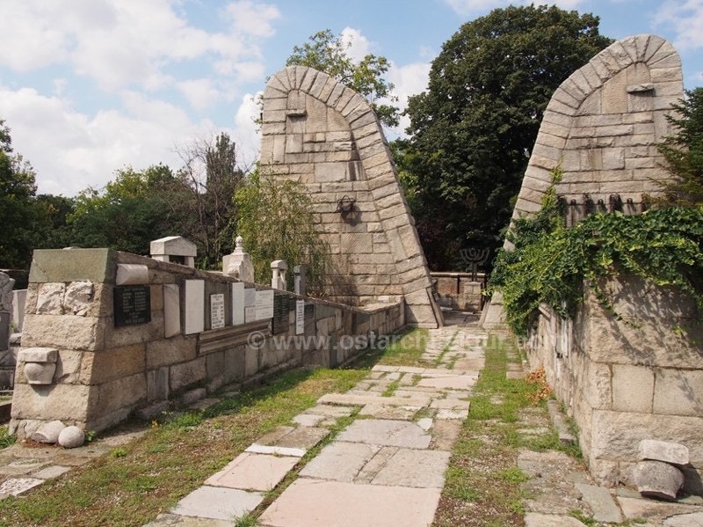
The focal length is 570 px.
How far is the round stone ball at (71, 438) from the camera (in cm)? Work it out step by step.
Opposite edges: (57, 437), (85, 436)
Actual size ≈ 17.9 cm
Apparent size = √((85 - 57)² + (437 - 436)²) = 28 px
Distance from the camera = focal length · actual size / apparent size = 570 · 17.9 / 28 = 364.4 cm
